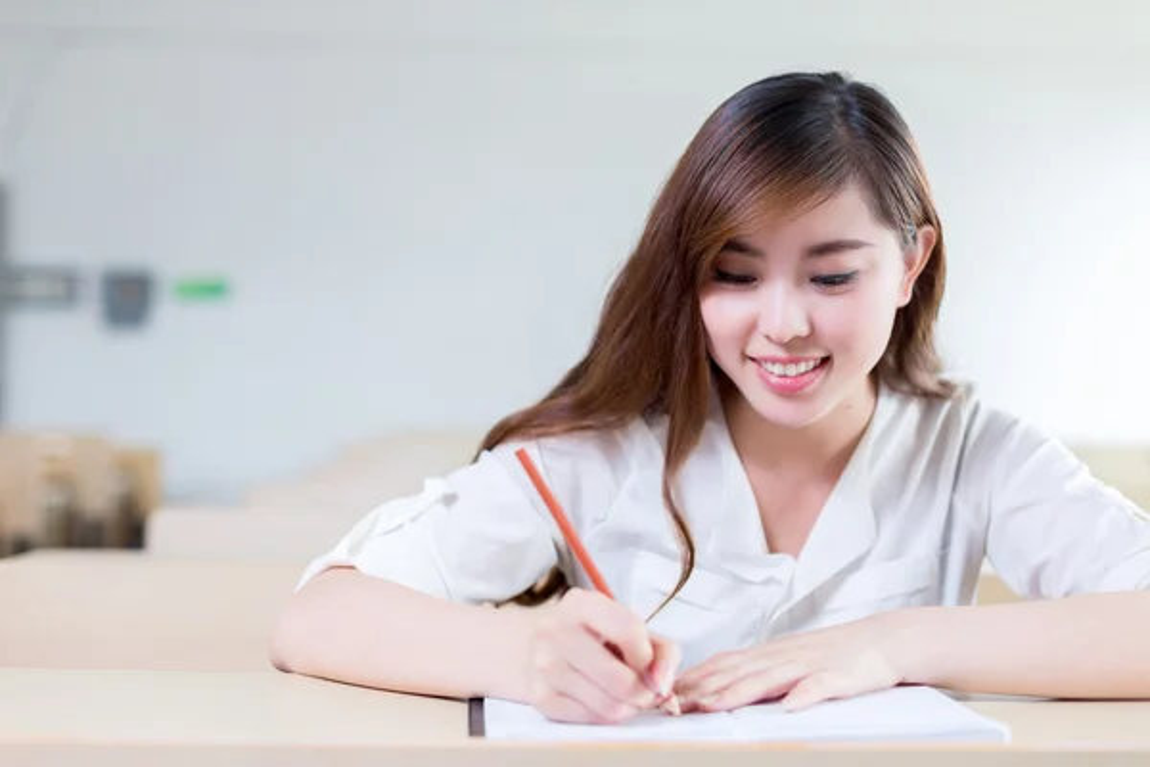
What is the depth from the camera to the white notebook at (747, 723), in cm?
86.3
